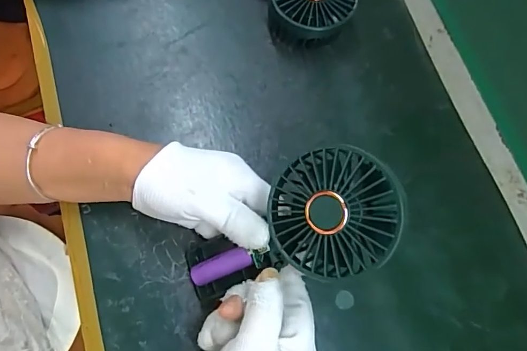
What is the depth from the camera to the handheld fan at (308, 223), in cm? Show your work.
Edges: (187, 255), (403, 222)
Actual size parallel to the image plane ≈ 16.2 cm
Size in pixels = √((403 − 187)² + (255 − 222)²) = 219 px
Focal length ≈ 410 px
Depth = focal length × actual size / size in pixels = 410 × 16.2 / 219 = 30.3 cm
